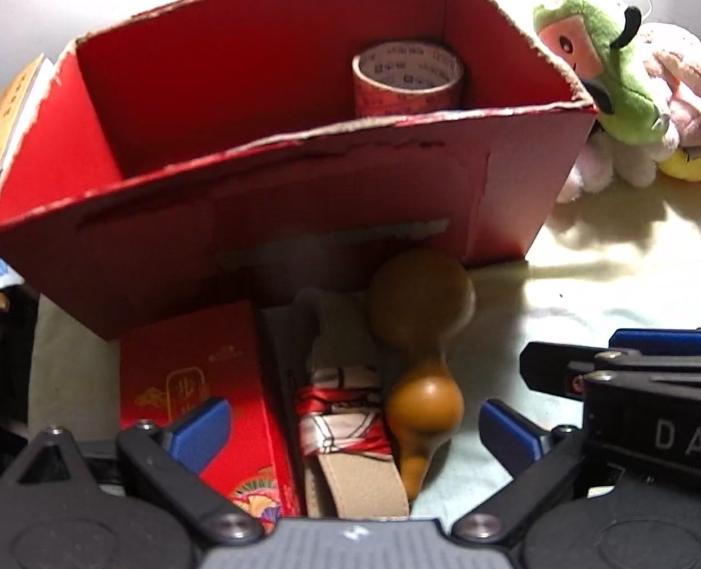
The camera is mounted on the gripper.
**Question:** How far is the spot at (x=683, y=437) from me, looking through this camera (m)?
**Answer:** roughly 0.06 m

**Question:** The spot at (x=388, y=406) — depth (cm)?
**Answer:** roughly 20 cm

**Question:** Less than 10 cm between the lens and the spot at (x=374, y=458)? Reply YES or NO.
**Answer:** NO

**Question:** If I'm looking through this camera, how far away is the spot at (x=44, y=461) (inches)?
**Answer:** roughly 3 in

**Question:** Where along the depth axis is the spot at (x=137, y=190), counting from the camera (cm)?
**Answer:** roughly 14 cm

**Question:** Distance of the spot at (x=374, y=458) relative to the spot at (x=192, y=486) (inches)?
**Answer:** roughly 5 in

